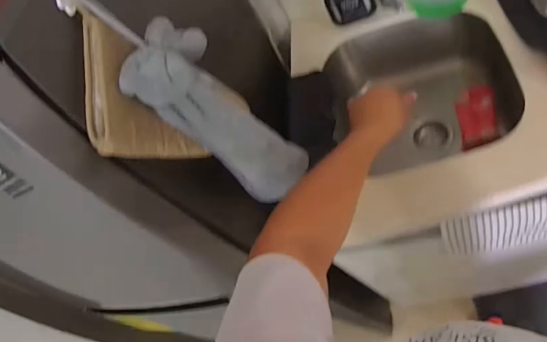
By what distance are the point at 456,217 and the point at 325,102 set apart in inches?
15.16

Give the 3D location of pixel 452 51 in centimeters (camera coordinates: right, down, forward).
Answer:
(39.5, -26.9, 83.6)

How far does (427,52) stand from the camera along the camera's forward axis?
33.69 inches

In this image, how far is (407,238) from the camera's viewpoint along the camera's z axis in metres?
0.728

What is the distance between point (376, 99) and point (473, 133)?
0.383 m

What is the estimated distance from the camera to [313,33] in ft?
3.061

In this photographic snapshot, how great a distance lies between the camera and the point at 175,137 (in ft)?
1.604

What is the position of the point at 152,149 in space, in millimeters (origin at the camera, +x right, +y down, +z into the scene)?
(-136, -20, 447)

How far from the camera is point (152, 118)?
1.491ft

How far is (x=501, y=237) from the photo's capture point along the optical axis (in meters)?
0.698

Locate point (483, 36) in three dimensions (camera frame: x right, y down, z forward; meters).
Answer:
(0.455, -0.297, 0.796)

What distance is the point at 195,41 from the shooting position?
17.60 inches

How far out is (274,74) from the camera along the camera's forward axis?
2.912 feet

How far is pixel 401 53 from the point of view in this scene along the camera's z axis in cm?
87.3
